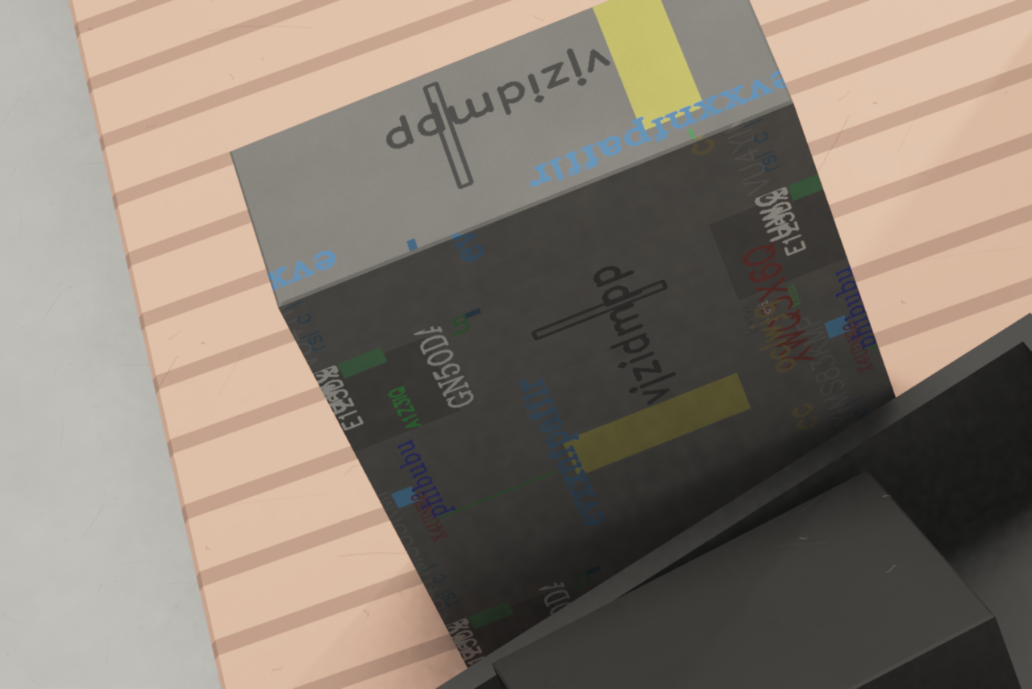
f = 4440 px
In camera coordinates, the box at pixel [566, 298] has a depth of 4.4 ft.
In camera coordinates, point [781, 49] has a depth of 5.3 ft.
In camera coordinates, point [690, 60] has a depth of 4.4 ft.
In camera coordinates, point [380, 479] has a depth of 4.6 ft.
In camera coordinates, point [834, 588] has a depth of 4.5 ft.
